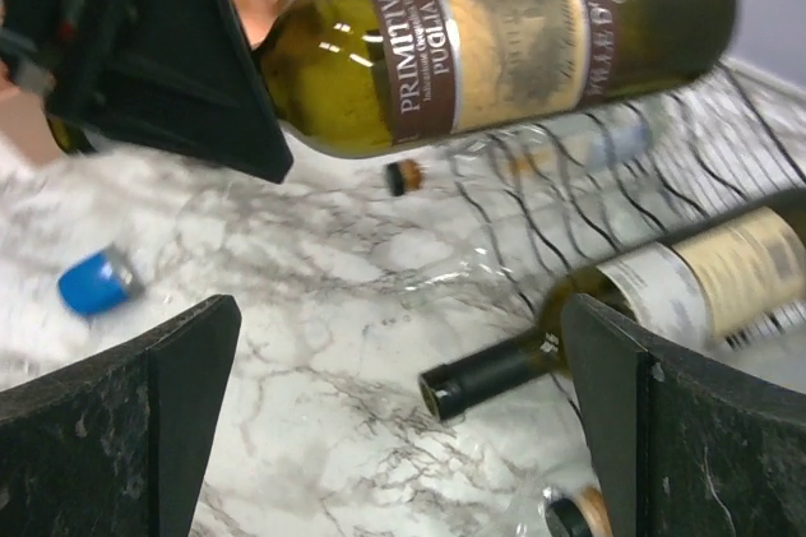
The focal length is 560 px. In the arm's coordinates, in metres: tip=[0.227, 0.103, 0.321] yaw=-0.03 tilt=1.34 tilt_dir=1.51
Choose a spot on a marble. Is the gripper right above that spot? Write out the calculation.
Marble: at (337, 463)
Spot straight below the gripper: (366, 438)
Error right in the picture ≈ -0.021 m
Error up in the picture ≈ -0.018 m
Picture right, in the arm's axes = (cos(yaw), sin(yaw)) = (cos(-0.03), sin(-0.03)) = (1.000, -0.030)
Picture up, in the arm's axes = (-sin(yaw), cos(yaw)) = (0.030, 1.000)
Move = error right · picture right + error up · picture up = -0.021 · (1.000, -0.030) + (-0.018) · (0.030, 1.000) = (-0.022, -0.017) m
New position = tip + move = (0.227, 0.103) + (-0.022, -0.017) = (0.205, 0.086) m
Length of the move = √((-0.022)² + (-0.017)²) = 0.028 m
Lined up (within 0.02 m)? 0.028 ≥ 0.02, so no
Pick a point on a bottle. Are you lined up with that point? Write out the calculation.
Bottle: at (739, 263)
Spot straight below the gripper: (366, 438)
Error right in the picture ≈ 0.206 m
Error up in the picture ≈ 0.076 m
Picture right, in the arm's axes = (cos(yaw), sin(yaw)) = (cos(-0.03), sin(-0.03)) = (1.000, -0.030)
Picture up, in the arm's axes = (-sin(yaw), cos(yaw)) = (0.030, 1.000)
Move = error right · picture right + error up · picture up = 0.206 · (1.000, -0.030) + 0.076 · (0.030, 1.000) = (0.208, 0.070) m
New position = tip + move = (0.227, 0.103) + (0.208, 0.070) = (0.435, 0.173) m
Length of the move = √(0.208² + 0.070²) = 0.219 m
Lined up (within 0.02 m)? 0.219 ≥ 0.02, so no
